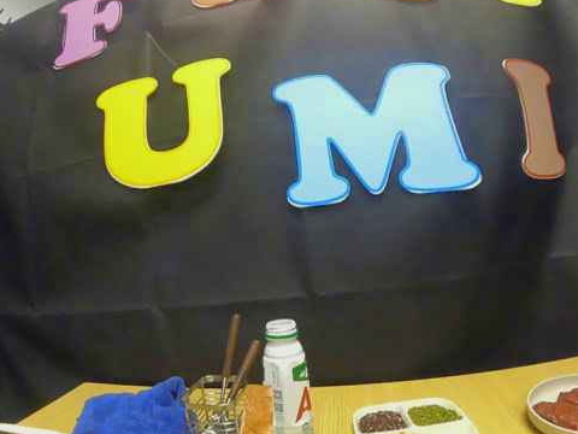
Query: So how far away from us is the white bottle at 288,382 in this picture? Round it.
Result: Roughly 17 in from the viewpoint.
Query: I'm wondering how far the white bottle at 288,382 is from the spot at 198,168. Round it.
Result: Straight line: 20 in.
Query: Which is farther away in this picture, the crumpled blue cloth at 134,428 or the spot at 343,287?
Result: The farther one is the spot at 343,287.
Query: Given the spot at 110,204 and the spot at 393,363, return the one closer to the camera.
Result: The spot at 393,363 is nearer the lens.
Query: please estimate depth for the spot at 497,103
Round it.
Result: 27 in.
